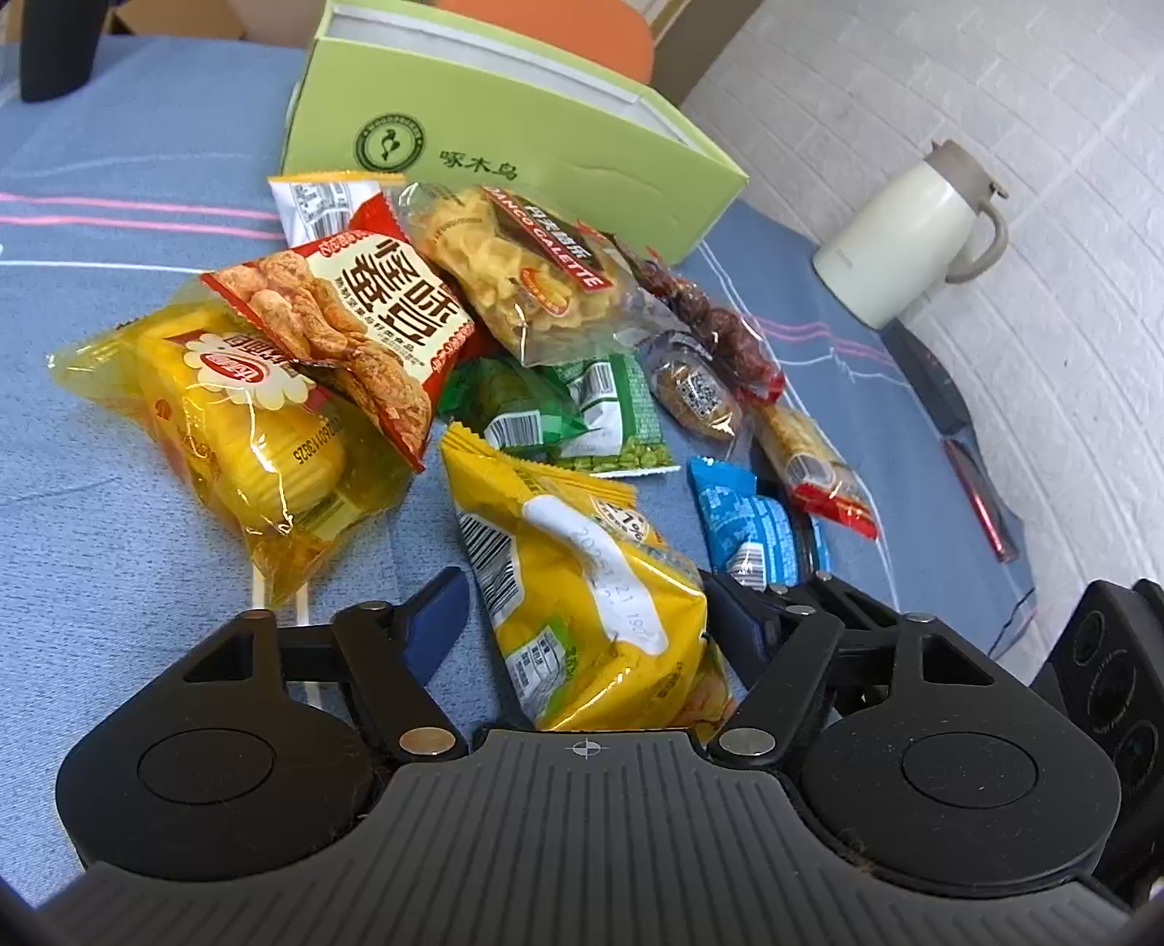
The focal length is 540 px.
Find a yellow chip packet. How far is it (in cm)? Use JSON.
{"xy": [582, 582], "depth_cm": 12.7}
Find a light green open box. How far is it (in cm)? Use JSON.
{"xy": [508, 138], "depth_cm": 23.4}
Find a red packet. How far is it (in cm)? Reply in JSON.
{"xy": [349, 327], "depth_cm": 14.4}
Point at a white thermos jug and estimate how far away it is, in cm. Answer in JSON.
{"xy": [909, 233], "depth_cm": 51.3}
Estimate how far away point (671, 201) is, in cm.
32.0
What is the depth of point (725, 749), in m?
0.06
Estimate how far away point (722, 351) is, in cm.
27.7
